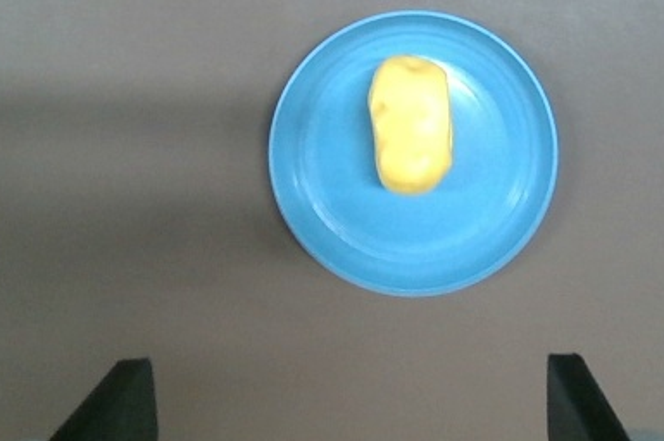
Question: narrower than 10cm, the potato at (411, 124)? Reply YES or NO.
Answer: YES.

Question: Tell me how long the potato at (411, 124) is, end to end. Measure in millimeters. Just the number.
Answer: 91

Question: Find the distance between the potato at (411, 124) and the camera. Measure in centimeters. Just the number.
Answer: 42.3

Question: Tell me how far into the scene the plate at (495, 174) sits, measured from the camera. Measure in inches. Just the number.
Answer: 18.4

